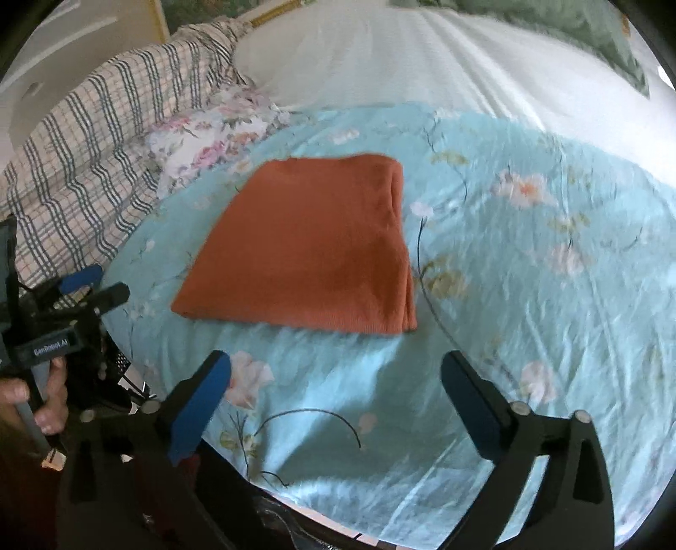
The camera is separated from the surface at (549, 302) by 164 mm.
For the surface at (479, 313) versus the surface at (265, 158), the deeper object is the surface at (265, 158).
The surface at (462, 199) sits 319 mm from the camera.
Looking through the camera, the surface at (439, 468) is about 117 mm away.
